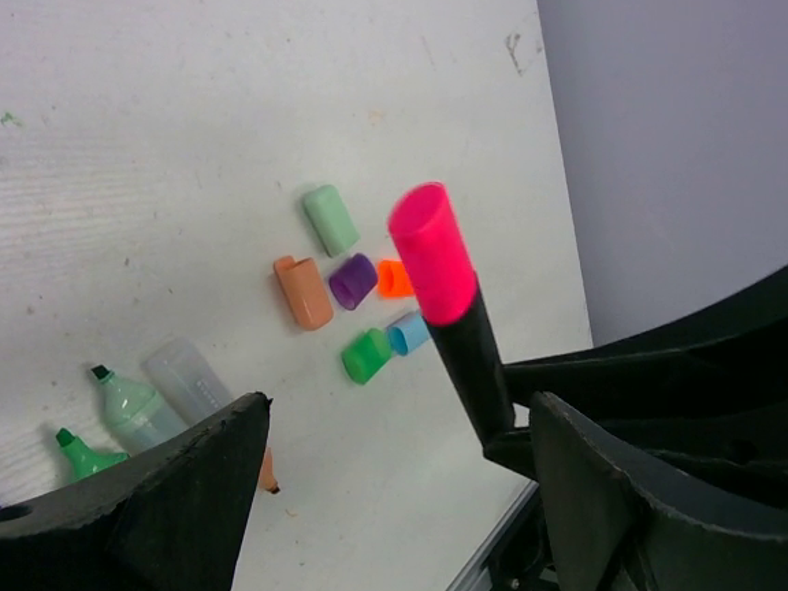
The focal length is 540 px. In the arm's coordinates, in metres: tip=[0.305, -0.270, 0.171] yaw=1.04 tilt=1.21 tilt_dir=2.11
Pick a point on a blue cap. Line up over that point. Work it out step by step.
Blue cap: pixel (406, 333)
Going straight down, the gripper lands at: (149, 387)
Gap right in the picture ≈ 0.176 m
Gap up in the picture ≈ 0.036 m
Picture right, in the arm's axes = (cos(yaw), sin(yaw)) = (cos(1.04), sin(1.04)) = (0.506, 0.862)
Picture up, in the arm's axes = (-sin(yaw), cos(yaw)) = (-0.862, 0.506)
Move = gap right × picture right + gap up × picture up = 0.176 × (0.506, 0.862) + 0.036 × (-0.862, 0.506) = (0.058, 0.170) m
Target = tip + move = (0.305, -0.270) + (0.058, 0.170) = (0.363, -0.100) m
Distance to move = √(0.058² + 0.170²) = 0.180 m
Already lined up (within 0.02 m)? 0.180 ≥ 0.02, so no
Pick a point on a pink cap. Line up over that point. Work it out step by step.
Pink cap: pixel (422, 223)
Going straight down, the gripper lands at: (149, 387)
Gap right in the picture ≈ -0.010 m (measured parallel to the ground, though from here the point appears right of the landing spot)
Gap up in the picture ≈ 0.045 m
Picture right, in the arm's axes = (cos(yaw), sin(yaw)) = (cos(1.04), sin(1.04)) = (0.506, 0.862)
Picture up, in the arm's axes = (-sin(yaw), cos(yaw)) = (-0.862, 0.506)
Move = gap right × picture right + gap up × picture up = -0.010 × (0.506, 0.862) + 0.045 × (-0.862, 0.506) = (-0.044, 0.014) m
Target = tip + move = (0.305, -0.270) + (-0.044, 0.014) = (0.261, -0.256) m
Distance to move = √((-0.044)² + 0.014²) = 0.046 m
Already lined up (within 0.02 m)? 0.046 ≥ 0.02, so no
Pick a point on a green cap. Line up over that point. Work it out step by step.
Green cap: pixel (367, 353)
Going straight down, the gripper lands at: (149, 387)
Gap right in the picture ≈ 0.138 m
Gap up in the picture ≈ 0.020 m
Picture right, in the arm's axes = (cos(yaw), sin(yaw)) = (cos(1.04), sin(1.04)) = (0.506, 0.862)
Picture up, in the arm's axes = (-sin(yaw), cos(yaw)) = (-0.862, 0.506)
Move = gap right × picture right + gap up × picture up = 0.138 × (0.506, 0.862) + 0.020 × (-0.862, 0.506) = (0.053, 0.129) m
Target = tip + move = (0.305, -0.270) + (0.053, 0.129) = (0.358, -0.141) m
Distance to move = √(0.053² + 0.129²) = 0.139 m
Already lined up (within 0.02 m)? 0.139 ≥ 0.02, so no
